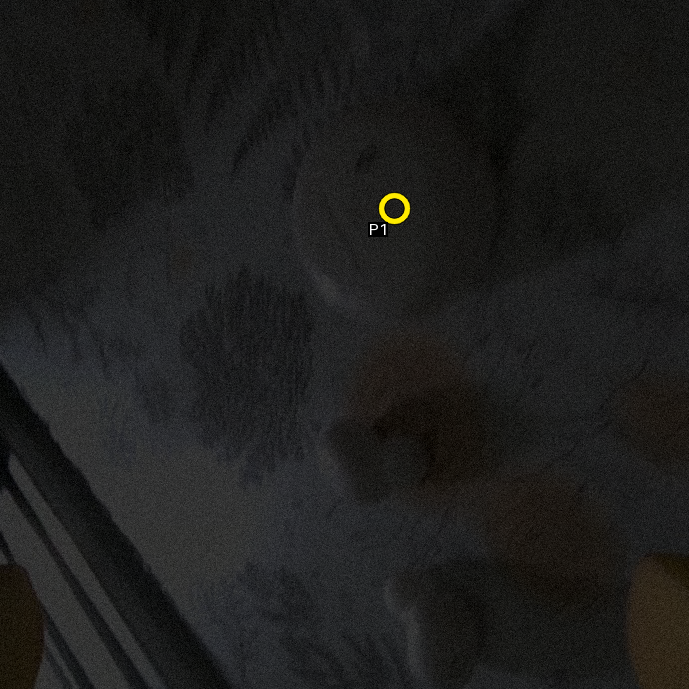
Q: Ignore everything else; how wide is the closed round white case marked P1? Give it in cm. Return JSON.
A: {"result_cm": 4.8}
